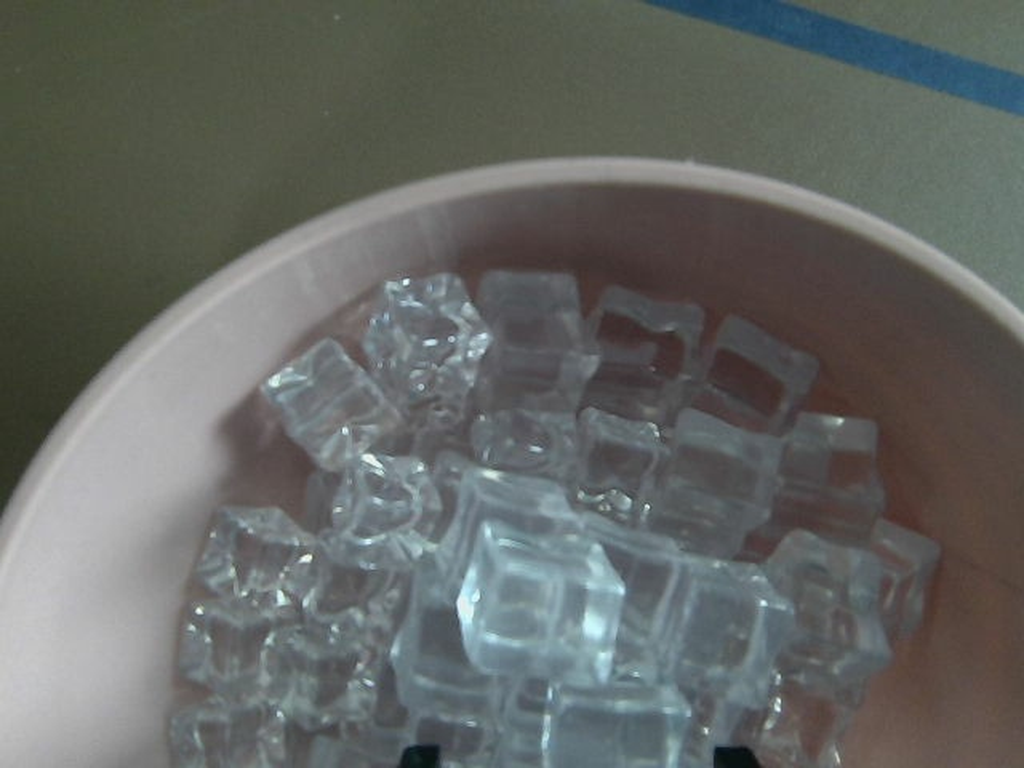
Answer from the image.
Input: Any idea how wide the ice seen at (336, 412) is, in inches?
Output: about 0.8 inches
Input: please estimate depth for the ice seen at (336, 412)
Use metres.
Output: about 0.152 metres
